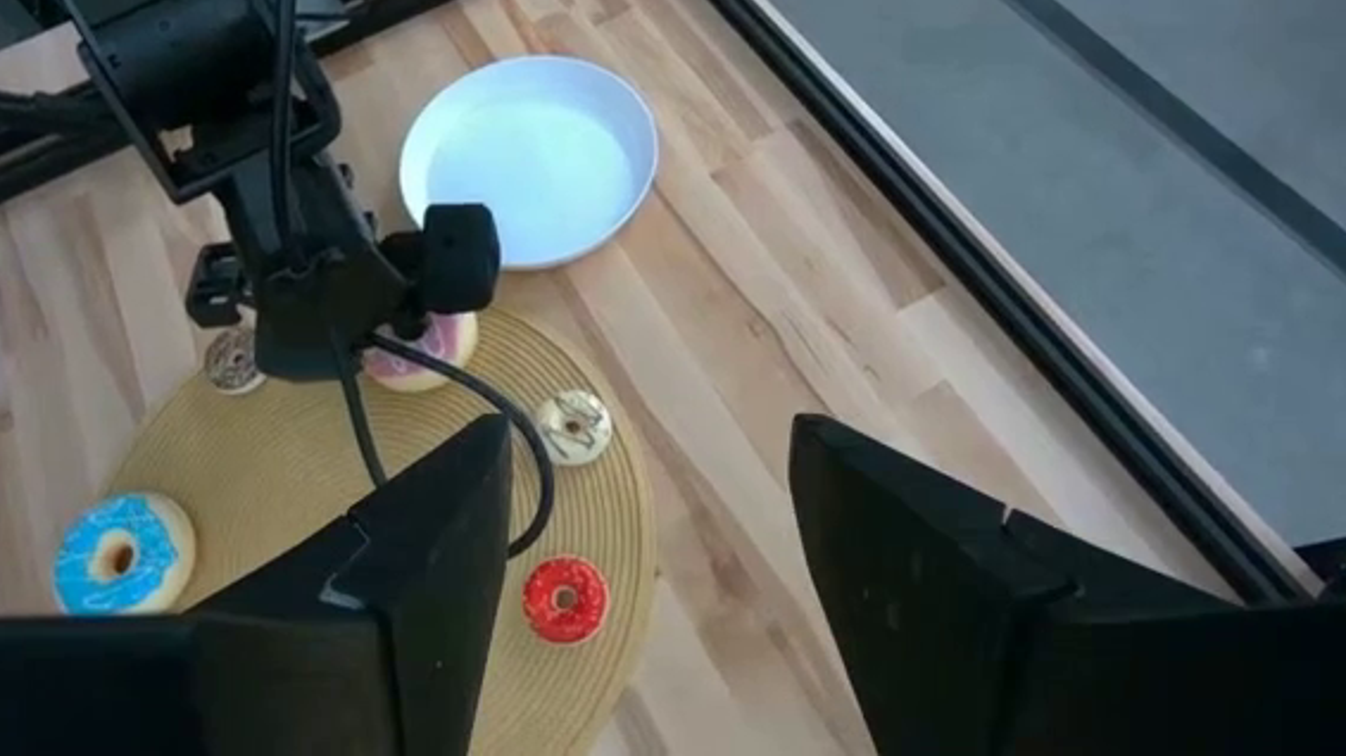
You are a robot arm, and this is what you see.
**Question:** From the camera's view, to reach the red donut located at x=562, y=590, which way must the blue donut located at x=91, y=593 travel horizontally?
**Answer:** Right.

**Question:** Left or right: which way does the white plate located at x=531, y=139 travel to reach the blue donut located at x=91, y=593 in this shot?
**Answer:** Left.

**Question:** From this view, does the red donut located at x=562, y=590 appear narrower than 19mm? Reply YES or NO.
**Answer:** NO.

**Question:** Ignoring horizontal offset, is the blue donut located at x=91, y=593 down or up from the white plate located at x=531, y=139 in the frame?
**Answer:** Down.

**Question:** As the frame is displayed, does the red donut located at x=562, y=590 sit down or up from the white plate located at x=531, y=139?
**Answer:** Down.

